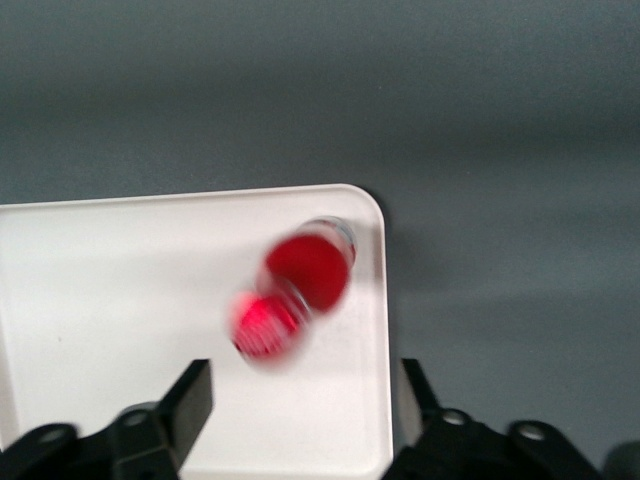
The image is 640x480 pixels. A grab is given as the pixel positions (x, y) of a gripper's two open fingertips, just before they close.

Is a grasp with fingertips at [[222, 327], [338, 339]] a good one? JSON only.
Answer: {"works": true}

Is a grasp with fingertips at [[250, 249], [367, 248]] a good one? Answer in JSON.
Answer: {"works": false, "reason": "misses"}

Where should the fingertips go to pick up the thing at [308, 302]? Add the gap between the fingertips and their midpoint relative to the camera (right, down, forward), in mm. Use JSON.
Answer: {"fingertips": [[249, 259], [337, 319]], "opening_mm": 52, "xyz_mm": [-16, 24, 189]}

